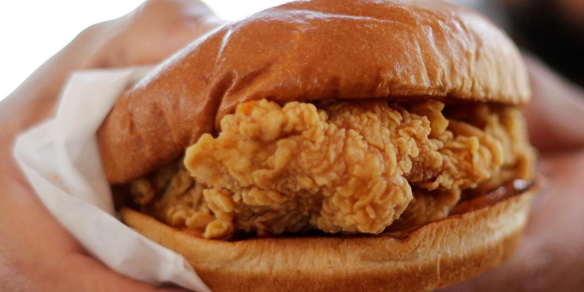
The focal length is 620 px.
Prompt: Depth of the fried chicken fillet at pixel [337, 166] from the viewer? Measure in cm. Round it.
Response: 16 centimetres

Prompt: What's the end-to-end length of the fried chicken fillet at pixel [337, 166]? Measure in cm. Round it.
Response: 11 centimetres

